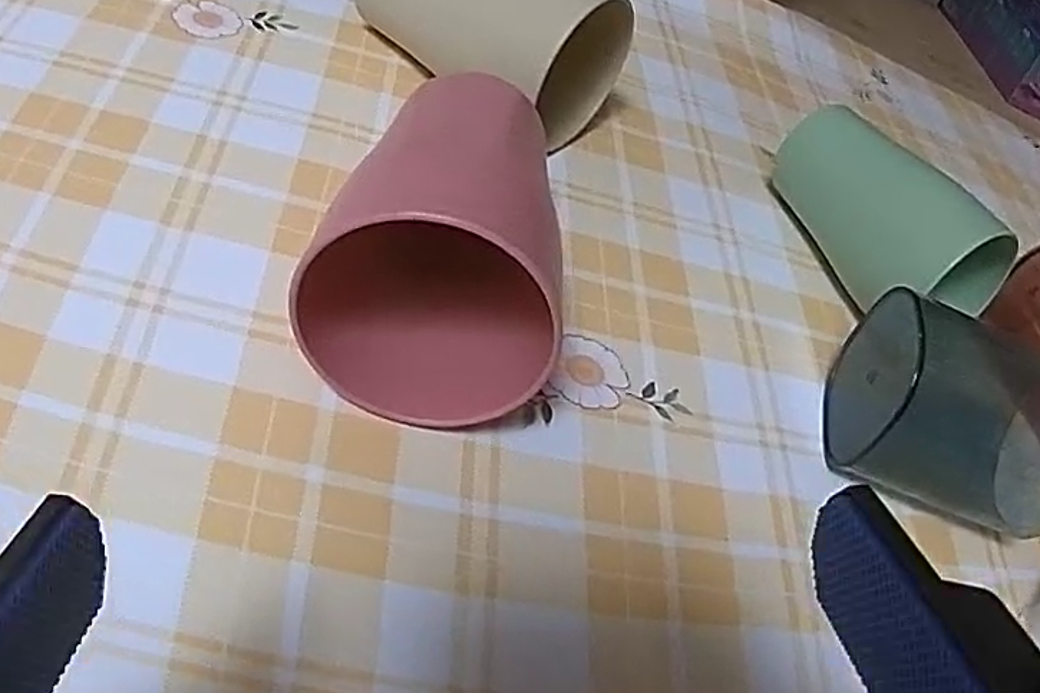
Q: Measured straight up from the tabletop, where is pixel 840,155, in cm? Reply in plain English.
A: Pixel 840,155 is 4.6 cm above the tabletop.
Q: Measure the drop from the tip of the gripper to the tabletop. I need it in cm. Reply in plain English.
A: The fingertips are 9.5 cm off the tabletop.
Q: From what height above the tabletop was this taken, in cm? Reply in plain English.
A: The camera is 20.5 cm above the tabletop.
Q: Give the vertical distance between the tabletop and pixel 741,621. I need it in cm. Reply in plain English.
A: Measured up from the tabletop, pixel 741,621 is at 0.0 cm.
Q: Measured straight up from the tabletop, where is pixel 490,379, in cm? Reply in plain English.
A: Pixel 490,379 is 1.8 cm above the tabletop.
